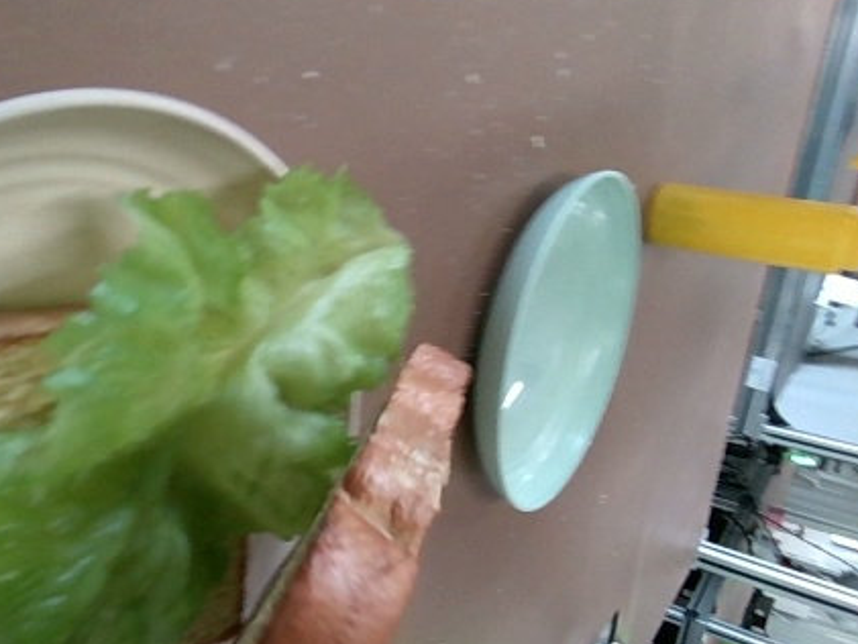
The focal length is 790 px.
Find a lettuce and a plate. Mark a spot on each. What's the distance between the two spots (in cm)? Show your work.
Lettuce: at (60, 549), depth ≈ 16.9 cm
Plate: at (559, 323), depth ≈ 50.1 cm
Gap across the image ≈ 22.1 cm
Depth gap = 50.1 − 16.9 = 33.2 cm
Distance = √(gap across the image² + depth gap²) = √(22.1² + 33.2²) = 39.9 cm
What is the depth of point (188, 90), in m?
0.215
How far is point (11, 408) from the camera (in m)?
0.165
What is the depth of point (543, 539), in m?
0.624
